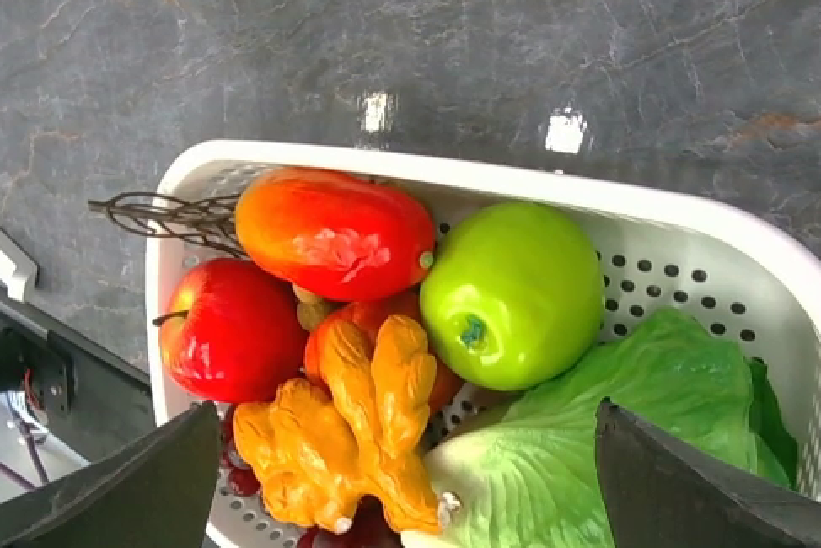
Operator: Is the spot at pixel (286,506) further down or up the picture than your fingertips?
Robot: down
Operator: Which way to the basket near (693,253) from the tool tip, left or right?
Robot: right
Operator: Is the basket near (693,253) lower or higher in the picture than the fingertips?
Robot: higher
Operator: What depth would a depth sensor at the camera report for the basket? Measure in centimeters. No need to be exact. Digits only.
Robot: 28
